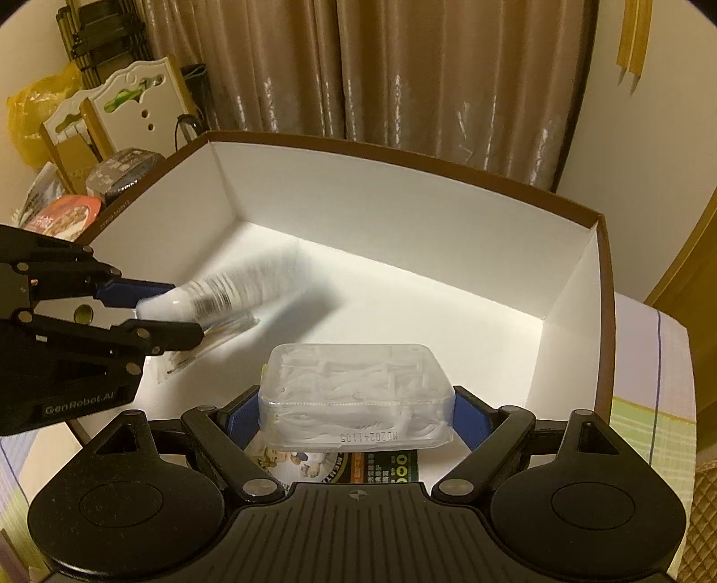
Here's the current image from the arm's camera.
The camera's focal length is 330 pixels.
Q: What's the distance to the surface at (405, 402) from the camera position? Answer in cm. Leave out the unit.
A: 12
Q: Is the distance from the camera to the surface at (107, 274) smaller than the distance from the camera to the surface at (326, 85)?
A: Yes.
Q: Depth of the surface at (166, 224) from the viewer? Answer in cm. Leave out the unit.
A: 27
Q: i need the depth for the surface at (515, 109)
Answer in cm. Leave out the unit.
A: 85
Q: The surface at (640, 285) is how far from the surface at (326, 85)? Answer in cm. Leave out the unit.
A: 114
